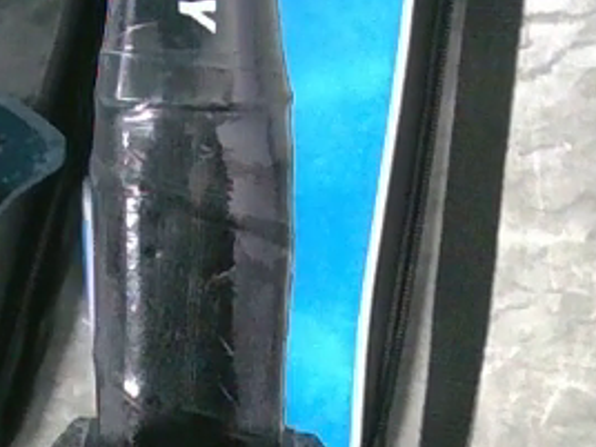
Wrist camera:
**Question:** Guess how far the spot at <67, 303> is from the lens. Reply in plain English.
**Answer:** I'd estimate 38.0 centimetres.

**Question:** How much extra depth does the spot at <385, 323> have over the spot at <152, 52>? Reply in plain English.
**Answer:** Estimated 20.0 centimetres.

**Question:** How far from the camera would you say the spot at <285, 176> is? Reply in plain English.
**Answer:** Depth: 12.8 centimetres.

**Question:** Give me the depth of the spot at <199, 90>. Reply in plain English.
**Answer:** Close to 12.1 centimetres.

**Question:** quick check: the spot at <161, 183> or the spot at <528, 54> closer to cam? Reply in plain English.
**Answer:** The spot at <161, 183> is the nearer one.

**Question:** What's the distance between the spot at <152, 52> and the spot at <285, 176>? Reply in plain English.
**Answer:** Around 2.3 centimetres, point to point.

